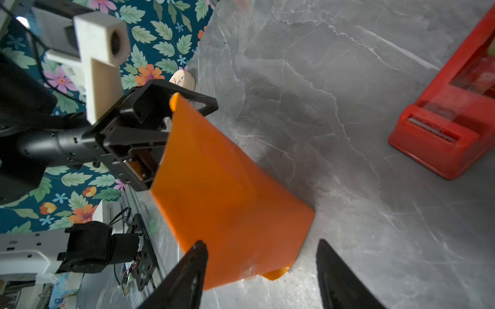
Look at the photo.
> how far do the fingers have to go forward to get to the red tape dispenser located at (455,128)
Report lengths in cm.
The red tape dispenser located at (455,128): 5.2 cm.
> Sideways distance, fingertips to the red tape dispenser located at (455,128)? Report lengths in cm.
From here, 13.8 cm to the right.
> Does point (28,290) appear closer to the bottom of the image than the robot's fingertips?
Yes.
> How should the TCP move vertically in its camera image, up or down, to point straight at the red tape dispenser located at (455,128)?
I'd say up.
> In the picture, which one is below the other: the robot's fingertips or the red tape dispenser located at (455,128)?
The robot's fingertips appear below the red tape dispenser located at (455,128) in the picture.
